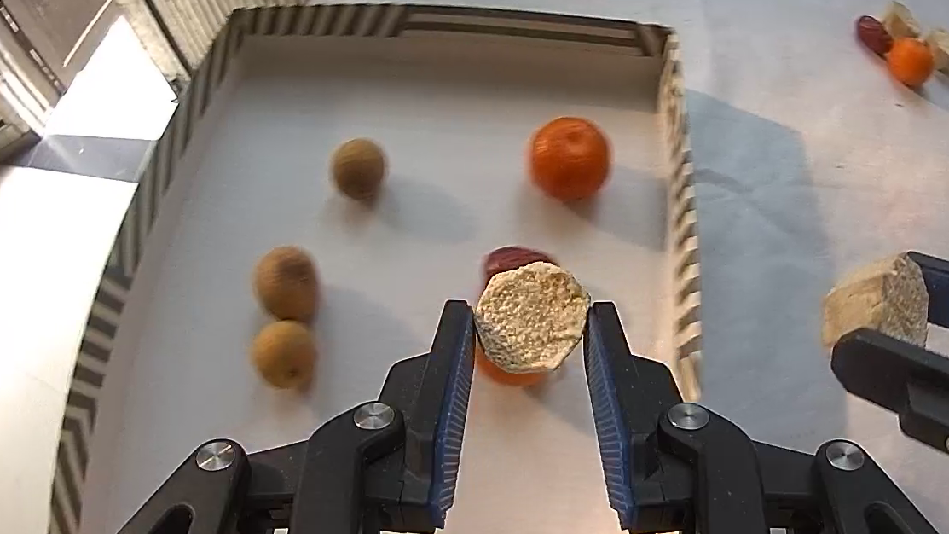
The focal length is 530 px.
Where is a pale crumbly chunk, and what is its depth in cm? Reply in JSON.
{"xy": [530, 313], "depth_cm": 11.8}
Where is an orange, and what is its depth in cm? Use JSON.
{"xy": [568, 155], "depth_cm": 20.1}
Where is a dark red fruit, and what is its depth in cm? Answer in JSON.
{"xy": [876, 39], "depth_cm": 27.4}
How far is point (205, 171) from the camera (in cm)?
22.3
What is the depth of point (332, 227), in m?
0.213
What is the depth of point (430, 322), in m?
0.194
